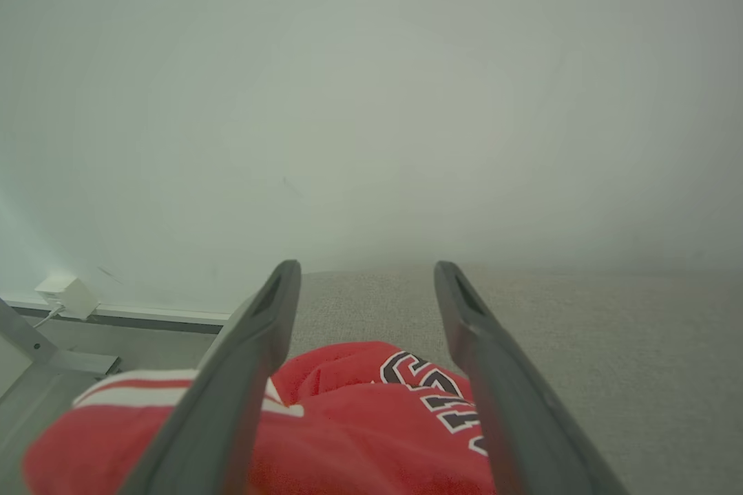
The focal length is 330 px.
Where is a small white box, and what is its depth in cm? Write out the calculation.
Position in the image: (63, 290)
Opposite edges: (50, 277), (86, 317)
Apparent size = √((86 - 50)² + (317 - 277)²) = 54 px
Physical size ≈ 11.4 cm
Depth = focal length × physical size / apparent size = 330 × 11.4 / 54 = 69.7 cm
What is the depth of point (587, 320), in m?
0.258
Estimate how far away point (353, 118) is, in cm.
37.8
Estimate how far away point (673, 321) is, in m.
0.246
